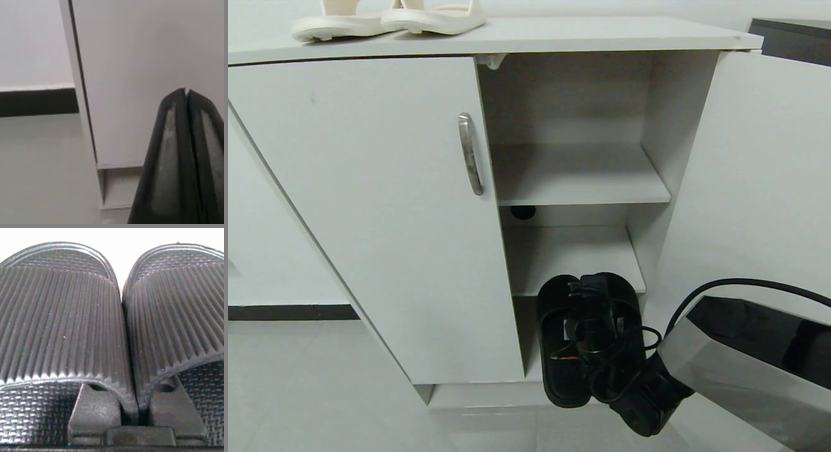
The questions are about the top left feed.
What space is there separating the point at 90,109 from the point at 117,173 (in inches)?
9.37

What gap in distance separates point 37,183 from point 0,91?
0.20 metres

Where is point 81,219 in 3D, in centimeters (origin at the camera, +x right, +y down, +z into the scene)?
(-5.2, 18.4, 64.0)

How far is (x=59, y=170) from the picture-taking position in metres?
0.70

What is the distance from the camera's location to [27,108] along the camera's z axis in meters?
0.77

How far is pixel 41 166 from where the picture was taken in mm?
712

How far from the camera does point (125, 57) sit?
1.343 feet

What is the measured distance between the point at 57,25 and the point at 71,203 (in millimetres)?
314

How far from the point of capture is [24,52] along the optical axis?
69.7 cm

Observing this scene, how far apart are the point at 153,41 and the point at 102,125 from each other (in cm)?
14.0

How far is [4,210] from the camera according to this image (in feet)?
2.17

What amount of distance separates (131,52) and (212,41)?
9.1 centimetres

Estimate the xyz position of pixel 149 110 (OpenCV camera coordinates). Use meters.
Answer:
(0.047, -0.002, 0.468)

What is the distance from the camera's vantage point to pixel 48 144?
73.9 cm

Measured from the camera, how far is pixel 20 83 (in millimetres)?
742

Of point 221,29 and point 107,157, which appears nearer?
point 221,29

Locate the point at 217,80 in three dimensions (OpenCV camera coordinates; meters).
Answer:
(0.129, -0.039, 0.438)

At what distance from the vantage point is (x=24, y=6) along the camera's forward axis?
63.6 centimetres

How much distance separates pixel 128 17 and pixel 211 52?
10.5cm

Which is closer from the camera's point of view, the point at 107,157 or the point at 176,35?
the point at 176,35
